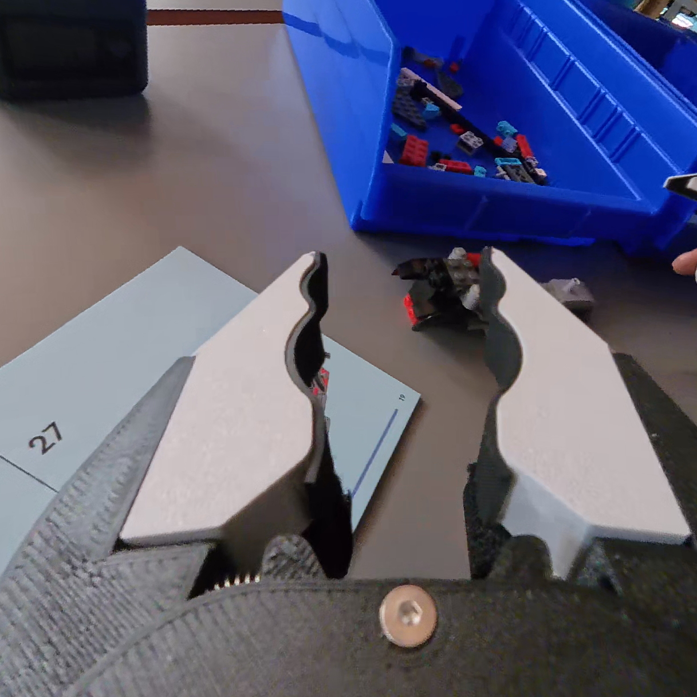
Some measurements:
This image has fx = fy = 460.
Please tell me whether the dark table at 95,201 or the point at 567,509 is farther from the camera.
The dark table at 95,201.
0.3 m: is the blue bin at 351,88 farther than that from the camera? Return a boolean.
False
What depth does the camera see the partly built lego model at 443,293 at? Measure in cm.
21.2 cm.
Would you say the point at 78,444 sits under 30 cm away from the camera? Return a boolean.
True
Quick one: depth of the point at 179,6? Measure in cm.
33.8 cm.
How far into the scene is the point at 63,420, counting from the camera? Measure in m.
0.163 m.
